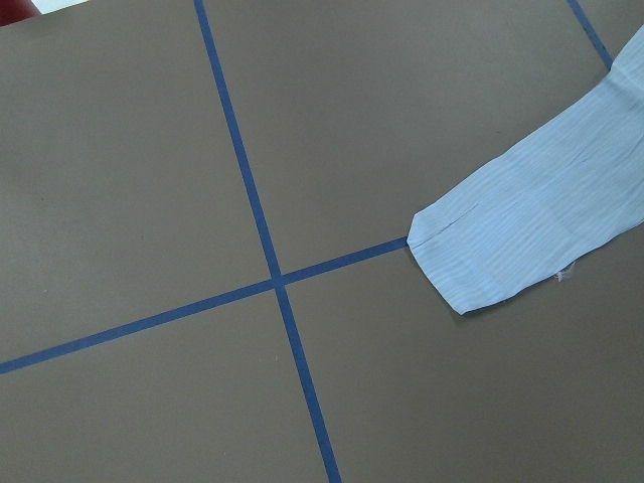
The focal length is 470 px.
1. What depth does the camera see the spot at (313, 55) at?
It's about 51.7cm away.
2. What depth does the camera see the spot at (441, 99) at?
It's about 49.3cm away.
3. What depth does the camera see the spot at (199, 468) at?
It's about 40.2cm away.
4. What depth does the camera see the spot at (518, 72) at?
It's about 49.7cm away.
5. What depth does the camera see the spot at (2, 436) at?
It's about 41.8cm away.
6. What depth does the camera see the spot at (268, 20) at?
It's about 53.3cm away.
